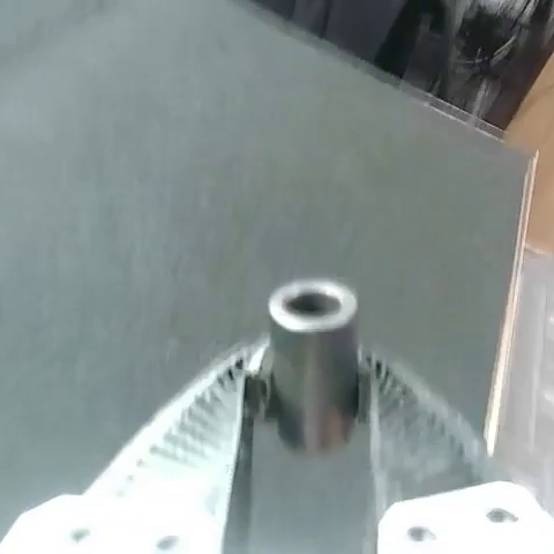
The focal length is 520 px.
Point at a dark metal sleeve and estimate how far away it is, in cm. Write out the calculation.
Position in the image: (312, 358)
Endpoints: (272, 364), (358, 366)
Apparent size = sqrt((358 - 272)**2 + (366 - 364)**2) = 86 px
True size ~ 1.9 cm
Distance from the camera = focal length * true size / apparent size = 520 * 1.9 / 86 = 11.5 cm
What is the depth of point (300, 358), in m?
0.11
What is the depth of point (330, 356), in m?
0.11
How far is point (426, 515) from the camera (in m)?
0.08
